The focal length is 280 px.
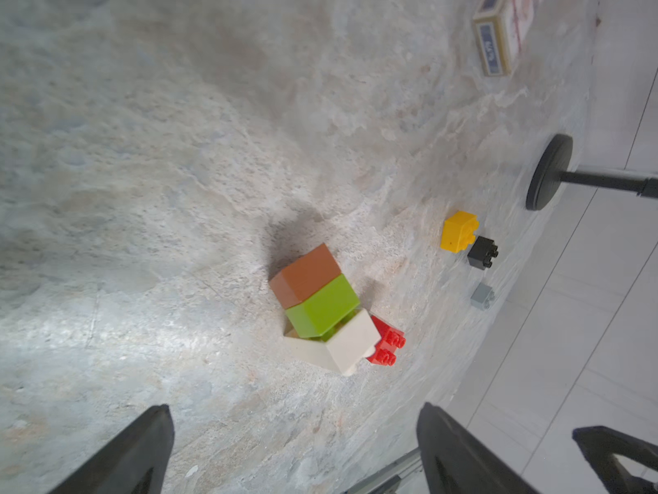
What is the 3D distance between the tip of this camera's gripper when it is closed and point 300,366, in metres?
0.129

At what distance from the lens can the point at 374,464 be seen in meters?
0.451

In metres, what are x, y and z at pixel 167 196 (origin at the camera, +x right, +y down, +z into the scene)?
(-0.068, -0.020, 0.109)

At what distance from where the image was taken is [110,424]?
121 millimetres

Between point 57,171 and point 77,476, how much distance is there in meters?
0.085

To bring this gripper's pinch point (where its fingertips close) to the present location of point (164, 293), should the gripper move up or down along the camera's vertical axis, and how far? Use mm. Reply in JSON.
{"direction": "up", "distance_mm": 34}

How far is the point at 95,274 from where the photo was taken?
0.098 m

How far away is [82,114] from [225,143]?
5.0 centimetres

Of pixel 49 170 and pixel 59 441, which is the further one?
pixel 59 441

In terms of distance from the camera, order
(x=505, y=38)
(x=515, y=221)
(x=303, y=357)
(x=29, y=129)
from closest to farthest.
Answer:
1. (x=29, y=129)
2. (x=303, y=357)
3. (x=505, y=38)
4. (x=515, y=221)

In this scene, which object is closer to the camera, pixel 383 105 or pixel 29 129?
pixel 29 129

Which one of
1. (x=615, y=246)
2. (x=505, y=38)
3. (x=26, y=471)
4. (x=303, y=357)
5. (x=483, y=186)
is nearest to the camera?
(x=26, y=471)

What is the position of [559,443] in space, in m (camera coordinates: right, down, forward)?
(0.500, 0.404, 0.653)

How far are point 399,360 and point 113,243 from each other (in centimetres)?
34.2

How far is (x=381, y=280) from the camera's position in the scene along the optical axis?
0.847 ft

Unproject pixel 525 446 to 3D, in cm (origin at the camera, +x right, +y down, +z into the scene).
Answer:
(44.8, 43.0, 67.7)

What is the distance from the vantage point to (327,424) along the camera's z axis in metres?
0.285

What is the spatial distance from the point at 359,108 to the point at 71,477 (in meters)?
0.186

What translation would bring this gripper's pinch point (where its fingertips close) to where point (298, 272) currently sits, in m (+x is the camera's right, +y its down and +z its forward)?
(-0.005, -0.042, 0.051)

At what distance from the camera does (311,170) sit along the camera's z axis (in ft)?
0.520

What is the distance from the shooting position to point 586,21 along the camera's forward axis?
1.258 ft

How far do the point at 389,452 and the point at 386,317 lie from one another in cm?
33.6

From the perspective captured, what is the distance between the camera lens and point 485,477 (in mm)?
64

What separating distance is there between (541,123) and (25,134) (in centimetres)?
51.0

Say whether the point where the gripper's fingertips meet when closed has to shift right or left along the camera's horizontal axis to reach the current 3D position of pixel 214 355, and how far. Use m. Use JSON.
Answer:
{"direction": "left", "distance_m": 0.056}

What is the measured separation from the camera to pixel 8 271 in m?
0.080

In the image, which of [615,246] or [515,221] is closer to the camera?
[515,221]
